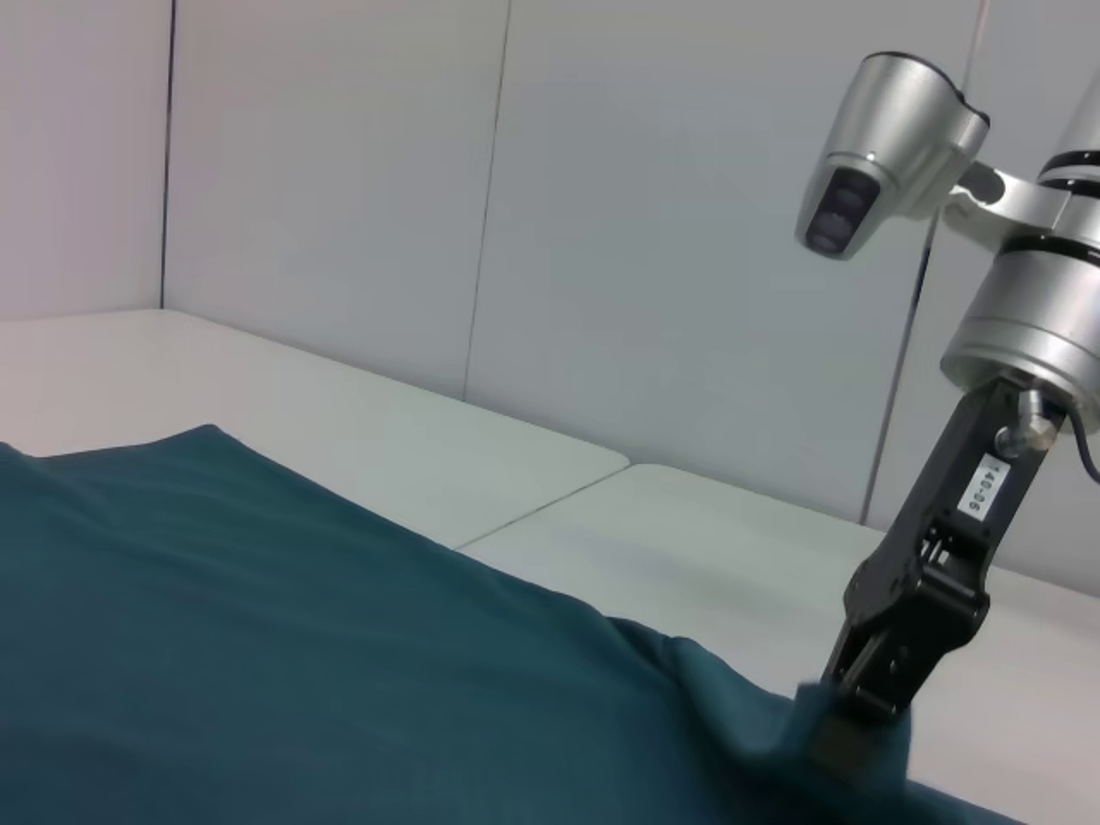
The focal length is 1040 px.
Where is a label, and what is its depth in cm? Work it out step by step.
Position in the image: (990, 473)
Edges: (970, 514), (998, 461)
Size in the image = √((998 - 970)² + (514 - 461)²) = 60 px
Real size ≈ 2.5 cm
Depth = focal length × real size / size in the image = 1040 × 2.5 / 60 = 43.3 cm
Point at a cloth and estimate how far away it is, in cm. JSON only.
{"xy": [234, 648], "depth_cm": 49.6}
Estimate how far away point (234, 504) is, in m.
0.65
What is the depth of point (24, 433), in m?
0.72
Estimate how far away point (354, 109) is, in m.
0.98
